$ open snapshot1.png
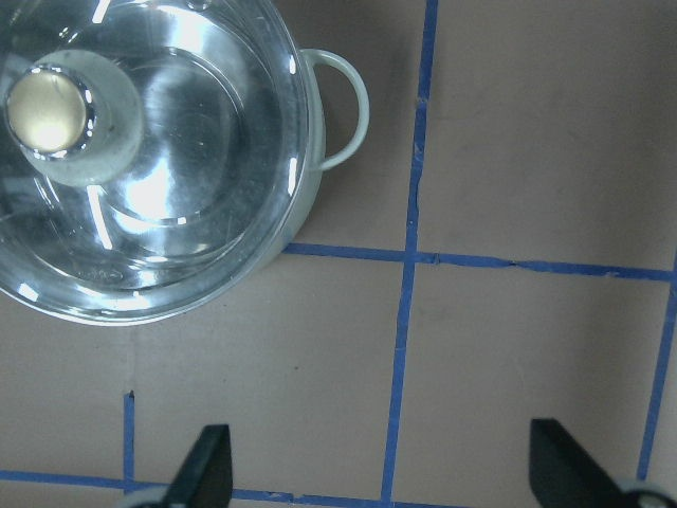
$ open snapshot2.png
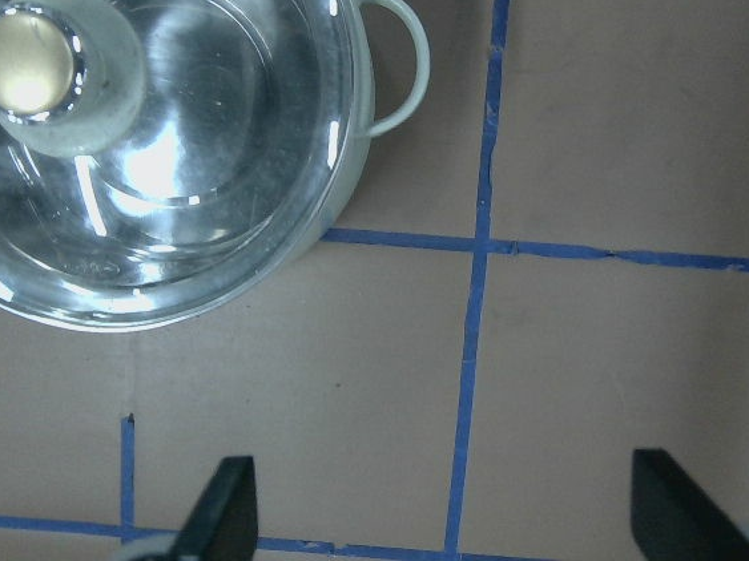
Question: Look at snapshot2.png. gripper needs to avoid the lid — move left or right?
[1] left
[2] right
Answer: 2

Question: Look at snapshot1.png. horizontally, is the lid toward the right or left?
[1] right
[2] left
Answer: 2

